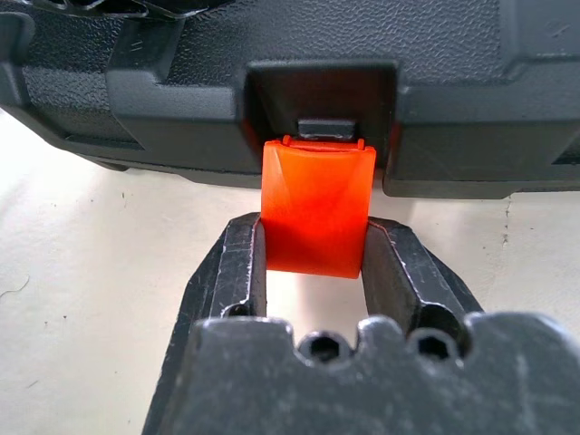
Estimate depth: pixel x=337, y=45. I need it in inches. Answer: 3.0 inches.
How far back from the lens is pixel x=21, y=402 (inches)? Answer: 5.3 inches.
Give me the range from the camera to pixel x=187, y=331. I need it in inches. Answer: 2.5 inches.
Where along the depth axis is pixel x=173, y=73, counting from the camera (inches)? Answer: 3.4 inches.
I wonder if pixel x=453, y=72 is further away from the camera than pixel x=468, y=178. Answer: No.
